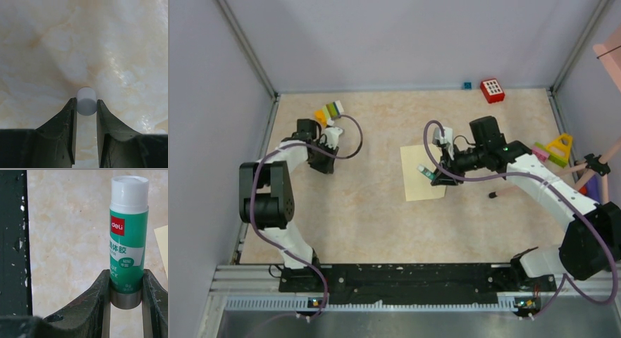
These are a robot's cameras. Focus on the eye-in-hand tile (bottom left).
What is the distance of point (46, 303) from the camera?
1.184 feet

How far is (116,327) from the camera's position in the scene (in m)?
0.312

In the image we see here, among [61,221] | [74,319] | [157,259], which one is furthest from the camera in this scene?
[61,221]

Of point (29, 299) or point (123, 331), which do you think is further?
point (29, 299)

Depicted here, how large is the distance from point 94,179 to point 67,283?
6.71 inches

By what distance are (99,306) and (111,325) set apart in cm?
23.9

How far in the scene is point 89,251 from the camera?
1.134 ft

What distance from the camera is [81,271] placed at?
0.346 m

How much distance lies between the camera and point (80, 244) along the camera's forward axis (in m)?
0.354

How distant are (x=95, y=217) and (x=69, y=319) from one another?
0.940ft

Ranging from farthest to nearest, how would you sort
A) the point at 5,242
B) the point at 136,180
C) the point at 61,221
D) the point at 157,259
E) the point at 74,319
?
the point at 5,242, the point at 61,221, the point at 157,259, the point at 136,180, the point at 74,319

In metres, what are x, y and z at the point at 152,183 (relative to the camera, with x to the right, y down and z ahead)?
(0.102, -0.107, 0.322)

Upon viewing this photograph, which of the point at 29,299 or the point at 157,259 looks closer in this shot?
the point at 157,259

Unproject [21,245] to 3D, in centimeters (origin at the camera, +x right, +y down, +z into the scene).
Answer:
(-9.8, -1.4, 39.5)

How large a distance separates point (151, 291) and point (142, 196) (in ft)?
0.146

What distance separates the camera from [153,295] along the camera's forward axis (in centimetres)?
9.6

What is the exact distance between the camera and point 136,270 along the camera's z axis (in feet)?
0.384

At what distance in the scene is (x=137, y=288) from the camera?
124mm

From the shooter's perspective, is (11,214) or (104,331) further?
(11,214)

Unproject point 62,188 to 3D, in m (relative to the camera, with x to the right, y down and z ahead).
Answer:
(-0.033, -0.108, 0.383)

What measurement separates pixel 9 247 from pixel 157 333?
1.191ft

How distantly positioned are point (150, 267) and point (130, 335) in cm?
9.5

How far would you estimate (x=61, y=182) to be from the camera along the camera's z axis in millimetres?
386
